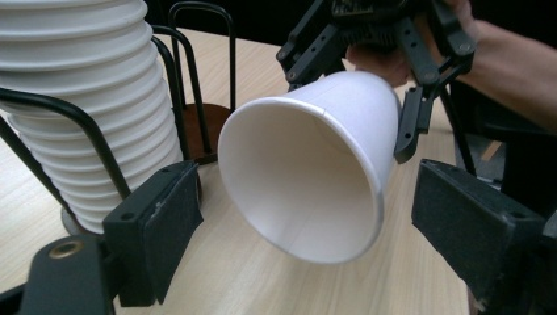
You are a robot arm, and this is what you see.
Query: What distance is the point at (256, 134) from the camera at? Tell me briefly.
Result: Measured from the camera, the point at (256, 134) is 14.6 cm away.
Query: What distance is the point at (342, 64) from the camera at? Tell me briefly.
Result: Measured from the camera, the point at (342, 64) is 21.3 cm away.
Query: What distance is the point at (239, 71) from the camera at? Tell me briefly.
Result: Measured from the camera, the point at (239, 71) is 45.2 cm away.
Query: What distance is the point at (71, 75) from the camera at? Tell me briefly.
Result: Measured from the camera, the point at (71, 75) is 13.3 cm away.
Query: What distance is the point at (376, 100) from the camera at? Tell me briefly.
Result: Measured from the camera, the point at (376, 100) is 13.9 cm away.
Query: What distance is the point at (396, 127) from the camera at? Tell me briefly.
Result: Measured from the camera, the point at (396, 127) is 15.1 cm away.
